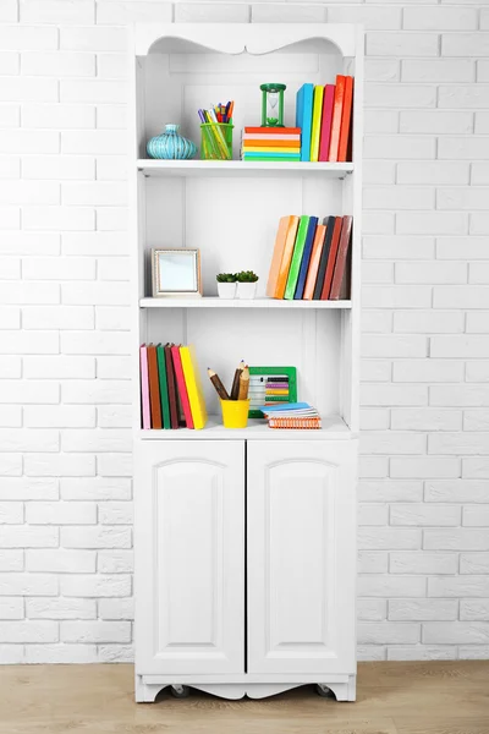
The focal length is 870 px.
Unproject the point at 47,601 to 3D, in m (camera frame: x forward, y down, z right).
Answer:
(2.96, 0.79, -0.67)

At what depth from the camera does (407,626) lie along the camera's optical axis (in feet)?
9.86

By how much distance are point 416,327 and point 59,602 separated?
1516mm

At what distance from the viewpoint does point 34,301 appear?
9.41 feet

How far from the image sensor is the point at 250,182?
9.24 ft

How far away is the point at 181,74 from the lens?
2.79m

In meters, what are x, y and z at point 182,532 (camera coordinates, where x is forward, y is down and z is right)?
(2.63, 0.50, -0.19)

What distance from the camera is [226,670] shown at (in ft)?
8.74

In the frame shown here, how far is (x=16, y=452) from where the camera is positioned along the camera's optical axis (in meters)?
2.92

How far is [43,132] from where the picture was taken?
9.25ft

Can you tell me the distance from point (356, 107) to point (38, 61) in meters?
1.05

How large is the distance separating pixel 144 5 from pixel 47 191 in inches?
26.5

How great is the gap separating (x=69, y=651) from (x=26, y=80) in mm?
1895

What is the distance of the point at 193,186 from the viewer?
2.81 meters

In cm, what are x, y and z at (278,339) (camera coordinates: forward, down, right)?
(287, -9, 11)

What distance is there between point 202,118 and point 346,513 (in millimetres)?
1266

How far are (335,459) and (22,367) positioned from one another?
1075mm

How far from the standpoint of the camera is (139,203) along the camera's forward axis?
264 cm
